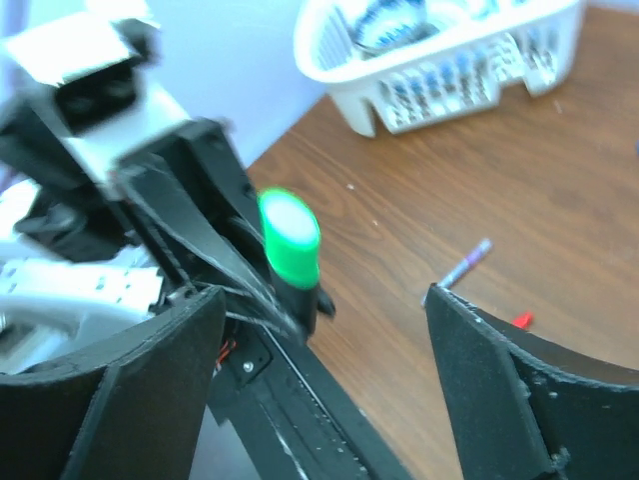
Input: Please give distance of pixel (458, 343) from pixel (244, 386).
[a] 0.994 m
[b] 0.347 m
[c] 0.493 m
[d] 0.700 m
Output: c
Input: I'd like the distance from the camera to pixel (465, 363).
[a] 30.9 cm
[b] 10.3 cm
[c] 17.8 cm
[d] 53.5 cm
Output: b
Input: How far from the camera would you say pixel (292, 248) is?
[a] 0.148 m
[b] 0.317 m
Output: a
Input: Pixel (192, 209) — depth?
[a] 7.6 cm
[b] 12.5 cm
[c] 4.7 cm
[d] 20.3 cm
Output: d
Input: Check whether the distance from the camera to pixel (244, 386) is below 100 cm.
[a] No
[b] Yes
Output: b
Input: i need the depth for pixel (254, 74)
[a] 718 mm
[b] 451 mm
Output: a
